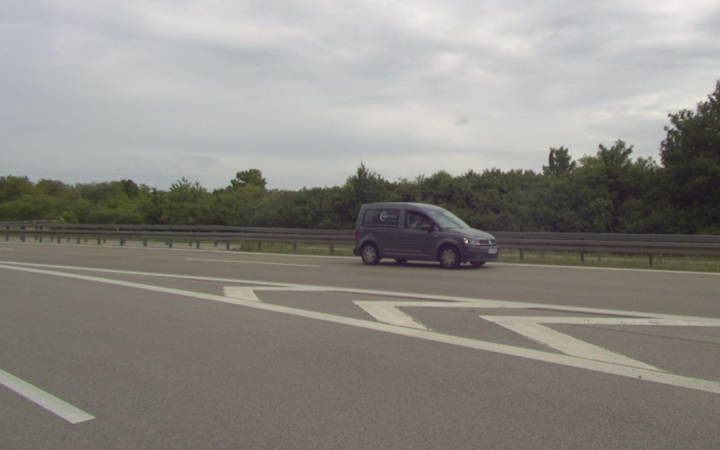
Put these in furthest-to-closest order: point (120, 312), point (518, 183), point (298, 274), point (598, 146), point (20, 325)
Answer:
point (518, 183) → point (598, 146) → point (298, 274) → point (120, 312) → point (20, 325)

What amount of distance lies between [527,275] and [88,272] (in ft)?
37.0

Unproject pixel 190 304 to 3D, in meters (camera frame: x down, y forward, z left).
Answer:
(1.25, 10.62, 2.70)

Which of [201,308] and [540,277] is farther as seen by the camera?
[540,277]

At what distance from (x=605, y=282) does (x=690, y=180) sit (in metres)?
24.4

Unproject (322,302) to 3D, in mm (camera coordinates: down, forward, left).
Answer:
(1222, 10343, 581)

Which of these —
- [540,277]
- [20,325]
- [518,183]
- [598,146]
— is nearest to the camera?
[20,325]

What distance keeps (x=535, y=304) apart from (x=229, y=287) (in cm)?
631

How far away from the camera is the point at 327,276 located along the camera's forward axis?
1487 centimetres

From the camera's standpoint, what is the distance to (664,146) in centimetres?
3468

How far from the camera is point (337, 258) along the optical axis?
62.0 feet

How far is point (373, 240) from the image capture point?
1785 cm

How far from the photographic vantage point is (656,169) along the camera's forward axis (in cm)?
3688

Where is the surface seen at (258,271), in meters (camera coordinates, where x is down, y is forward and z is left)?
(1.18, 17.00, 2.64)

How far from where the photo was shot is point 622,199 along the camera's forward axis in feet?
125

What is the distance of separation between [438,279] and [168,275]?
22.0 feet

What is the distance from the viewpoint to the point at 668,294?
10.4 metres

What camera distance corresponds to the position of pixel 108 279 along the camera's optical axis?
15022 millimetres

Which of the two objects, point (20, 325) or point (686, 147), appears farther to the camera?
point (686, 147)

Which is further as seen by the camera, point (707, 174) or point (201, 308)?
point (707, 174)

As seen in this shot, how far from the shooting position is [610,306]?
9.20m

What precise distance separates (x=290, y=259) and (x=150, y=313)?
12.5m

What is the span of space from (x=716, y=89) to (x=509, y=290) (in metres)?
30.1
